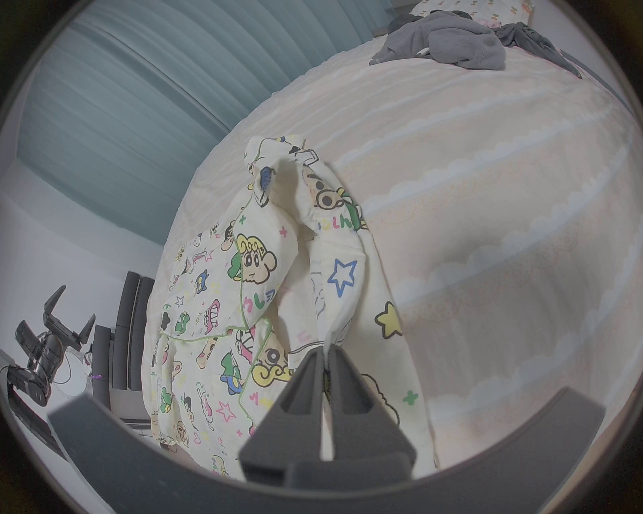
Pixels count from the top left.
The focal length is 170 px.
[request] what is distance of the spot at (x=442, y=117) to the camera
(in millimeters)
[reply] It's 133 millimeters away.
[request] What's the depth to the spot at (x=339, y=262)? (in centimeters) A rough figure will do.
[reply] It's about 11 centimeters away.
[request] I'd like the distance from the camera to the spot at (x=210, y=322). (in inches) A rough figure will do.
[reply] Roughly 8 inches from the viewpoint.
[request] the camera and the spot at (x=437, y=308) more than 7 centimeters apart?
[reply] yep
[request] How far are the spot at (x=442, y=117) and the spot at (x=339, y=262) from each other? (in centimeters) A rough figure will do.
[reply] ~20 centimeters
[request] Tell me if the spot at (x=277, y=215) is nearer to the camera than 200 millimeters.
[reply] yep
